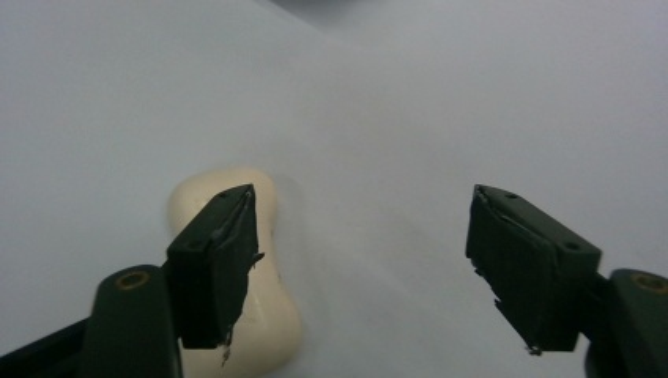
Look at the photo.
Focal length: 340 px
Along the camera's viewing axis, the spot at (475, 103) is 0.216 meters out.
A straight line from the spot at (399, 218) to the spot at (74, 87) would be 0.208 meters long.
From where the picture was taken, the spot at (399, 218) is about 0.187 meters away.
